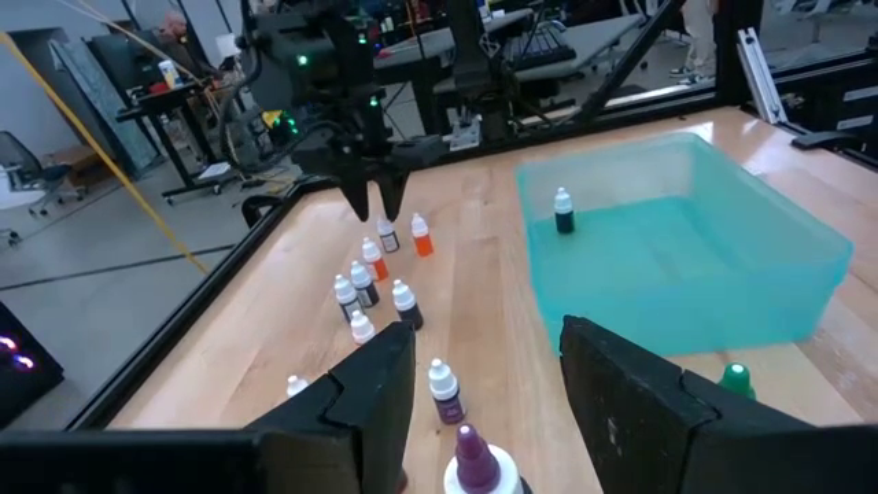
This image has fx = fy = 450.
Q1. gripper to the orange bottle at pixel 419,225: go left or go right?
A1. left

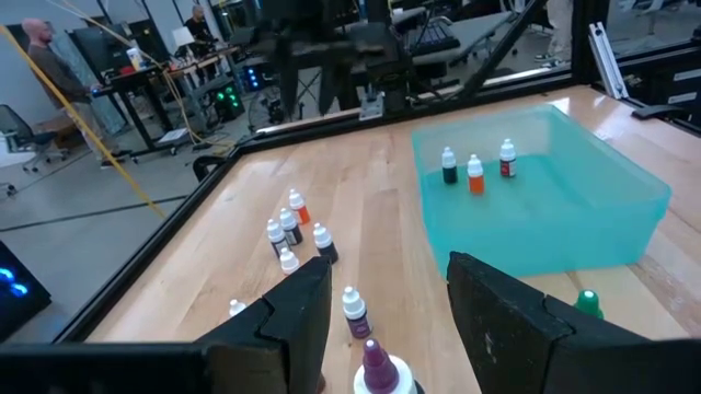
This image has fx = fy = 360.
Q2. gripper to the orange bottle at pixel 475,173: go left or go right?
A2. right

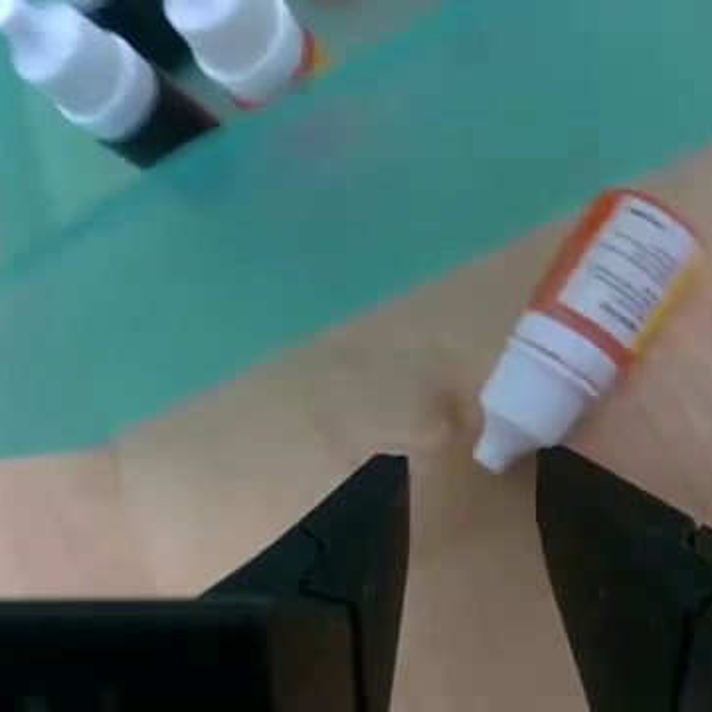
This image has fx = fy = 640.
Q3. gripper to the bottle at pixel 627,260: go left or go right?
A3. right

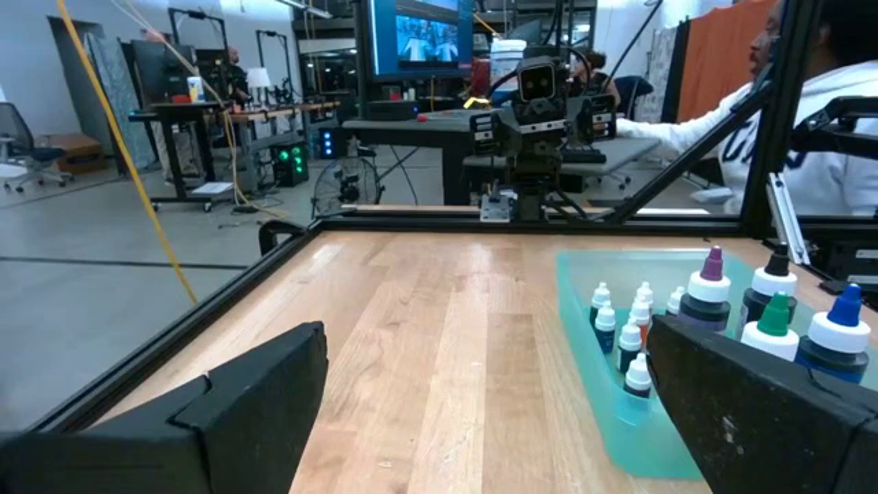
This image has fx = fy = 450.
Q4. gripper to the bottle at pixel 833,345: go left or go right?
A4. right

